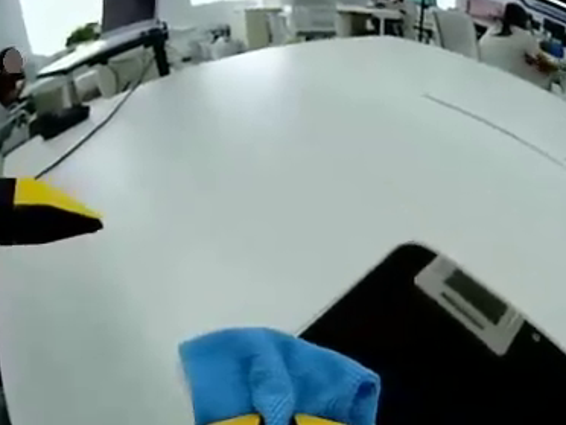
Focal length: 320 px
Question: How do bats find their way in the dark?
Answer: Many bats use echolocation, making sounds and listening for the echoes.

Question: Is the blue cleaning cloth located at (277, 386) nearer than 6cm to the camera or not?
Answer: No.

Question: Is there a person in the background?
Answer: Yes, there is.

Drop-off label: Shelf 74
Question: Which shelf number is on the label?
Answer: Shelf 74

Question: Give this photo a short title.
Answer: Gripper at work in an office

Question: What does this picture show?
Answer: A gripper with yellow tips holds a blue cloth over a white table, next to a flat black object with a small grey screen, with an office behind.

